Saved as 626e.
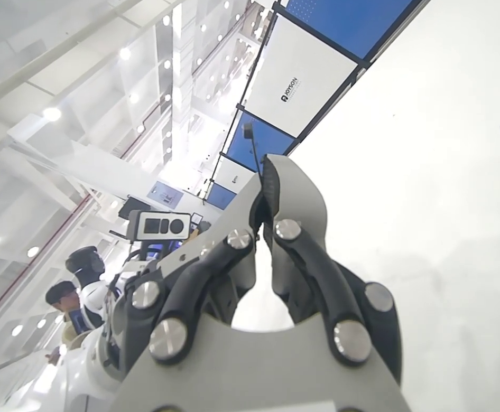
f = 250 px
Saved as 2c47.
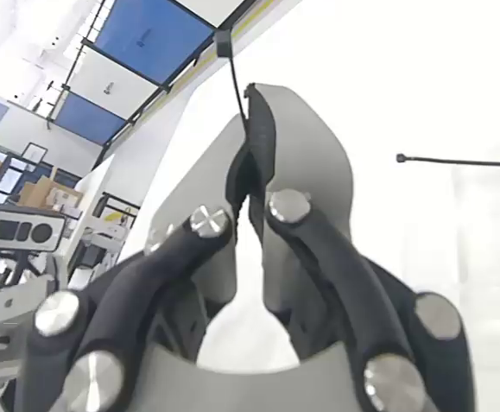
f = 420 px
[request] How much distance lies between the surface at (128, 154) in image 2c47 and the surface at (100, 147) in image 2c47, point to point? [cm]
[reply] Straight line: 167 centimetres.
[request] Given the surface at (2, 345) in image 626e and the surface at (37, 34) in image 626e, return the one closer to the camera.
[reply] The surface at (37, 34) in image 626e, I think.
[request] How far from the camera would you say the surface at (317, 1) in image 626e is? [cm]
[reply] Looks like 181 centimetres.
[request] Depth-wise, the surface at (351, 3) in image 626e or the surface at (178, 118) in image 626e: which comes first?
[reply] the surface at (351, 3) in image 626e
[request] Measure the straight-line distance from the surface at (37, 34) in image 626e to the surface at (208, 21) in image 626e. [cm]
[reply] Somewhere around 469 centimetres.
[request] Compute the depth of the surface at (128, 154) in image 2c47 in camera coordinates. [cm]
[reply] Maybe 448 centimetres.
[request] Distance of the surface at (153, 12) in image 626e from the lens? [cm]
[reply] Somewhere near 597 centimetres.
